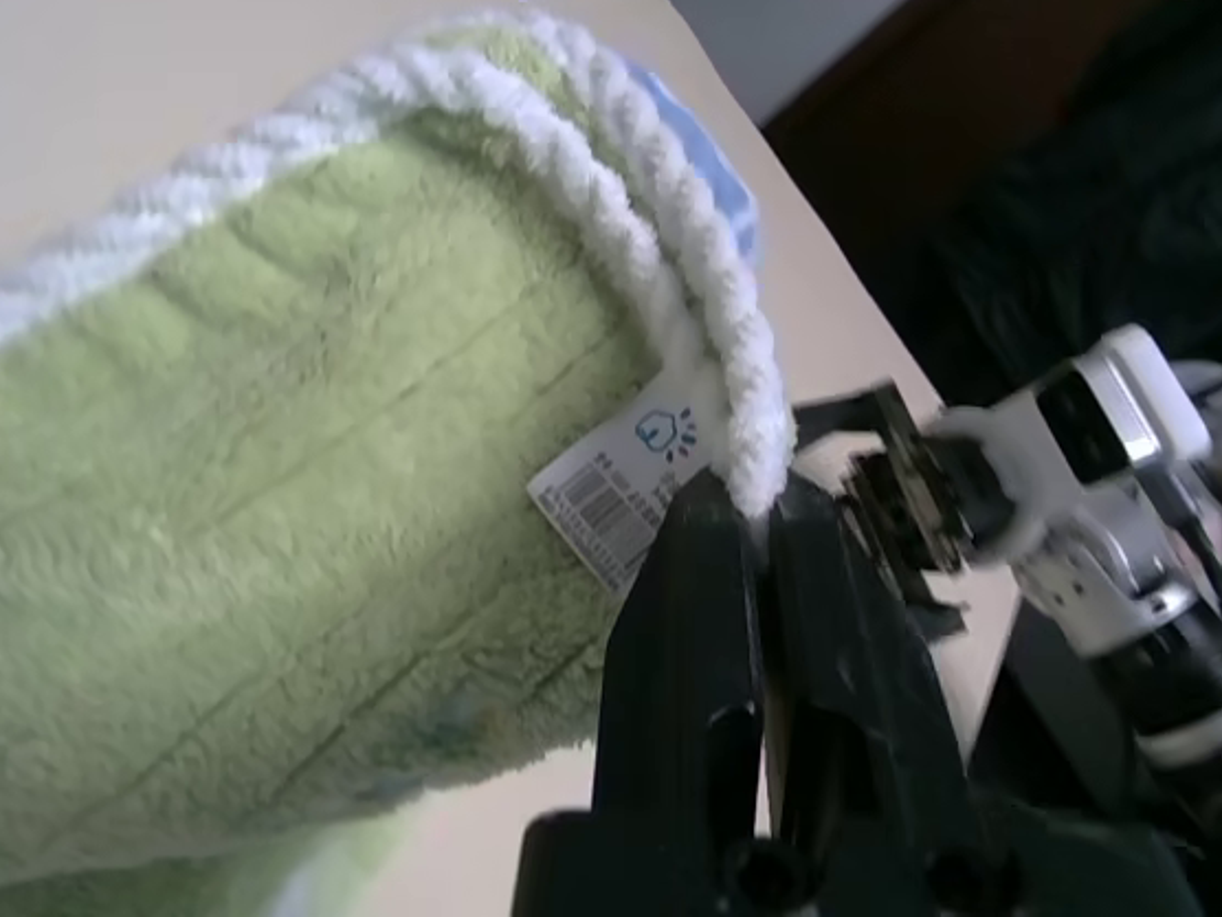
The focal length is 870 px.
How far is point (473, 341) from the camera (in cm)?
12.1
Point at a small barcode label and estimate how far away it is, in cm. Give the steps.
Pixel: (627, 482)
Opposite edges: (567, 544), (697, 436)
Size in pixels = √((697 − 567)² + (544 − 436)²) = 169 px
Physical size ≈ 2.4 cm
Distance from the camera = focal length × physical size / size in pixels = 870 × 2.4 / 169 = 12.4 cm
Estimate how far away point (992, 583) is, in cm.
61.5
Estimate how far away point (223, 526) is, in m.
0.115
